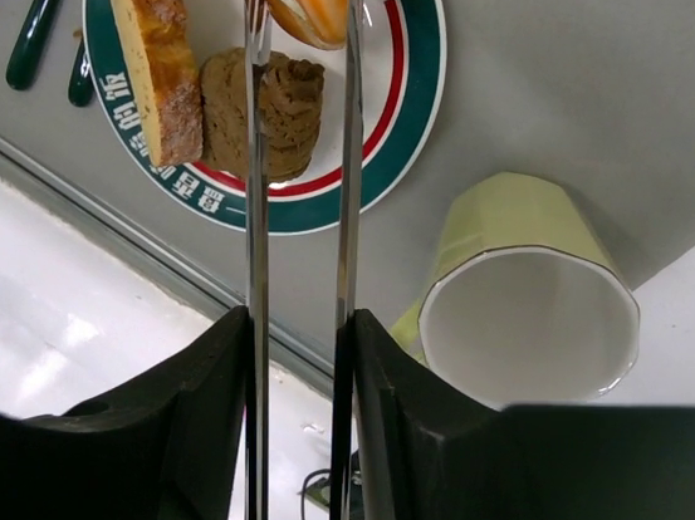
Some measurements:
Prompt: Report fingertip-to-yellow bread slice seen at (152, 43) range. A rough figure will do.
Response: 15 centimeters

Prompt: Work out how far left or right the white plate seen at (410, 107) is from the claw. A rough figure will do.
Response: 5 centimeters to the right

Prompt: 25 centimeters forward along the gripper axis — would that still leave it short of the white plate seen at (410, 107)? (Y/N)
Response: N

